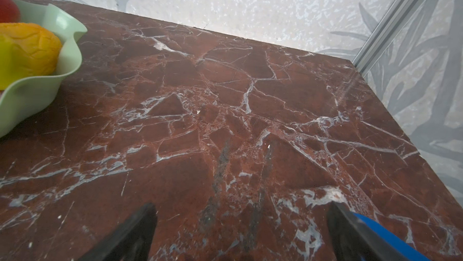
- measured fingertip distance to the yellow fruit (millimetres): 230
